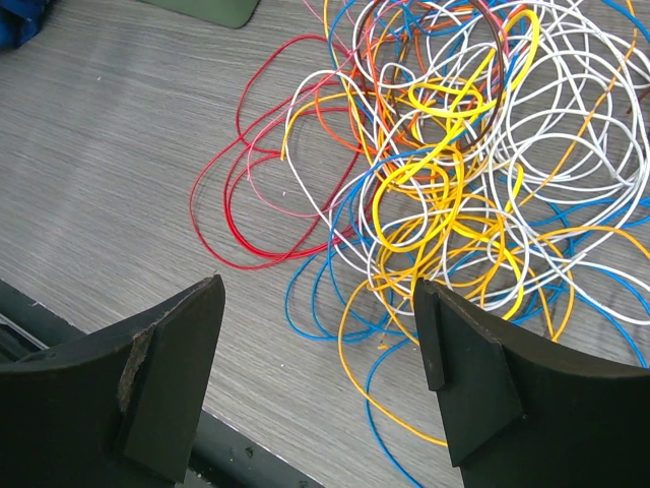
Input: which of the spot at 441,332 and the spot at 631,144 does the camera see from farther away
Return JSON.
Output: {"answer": "spot at 631,144"}
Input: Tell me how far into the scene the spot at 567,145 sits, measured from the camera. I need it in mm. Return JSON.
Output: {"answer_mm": 241}
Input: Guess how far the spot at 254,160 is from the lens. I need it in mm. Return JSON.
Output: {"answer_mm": 312}
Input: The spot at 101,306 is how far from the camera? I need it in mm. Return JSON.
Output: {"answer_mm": 339}
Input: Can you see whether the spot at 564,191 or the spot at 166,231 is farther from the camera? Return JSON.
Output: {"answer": "spot at 166,231"}
